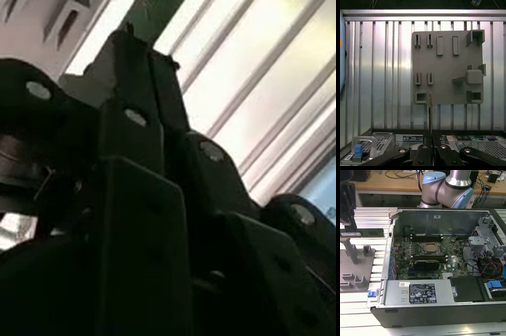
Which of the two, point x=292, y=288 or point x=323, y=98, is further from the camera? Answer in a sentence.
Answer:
Point x=323, y=98, it's more distant.
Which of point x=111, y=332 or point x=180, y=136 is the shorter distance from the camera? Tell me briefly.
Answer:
Should be point x=111, y=332.
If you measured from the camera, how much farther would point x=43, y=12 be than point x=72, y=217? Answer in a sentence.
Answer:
Point x=43, y=12 is farther by 11.6 inches.
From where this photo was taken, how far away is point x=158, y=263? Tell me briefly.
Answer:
Around 3.4 inches.
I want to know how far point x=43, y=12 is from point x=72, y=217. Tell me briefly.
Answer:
About 12.6 inches, straight-line.
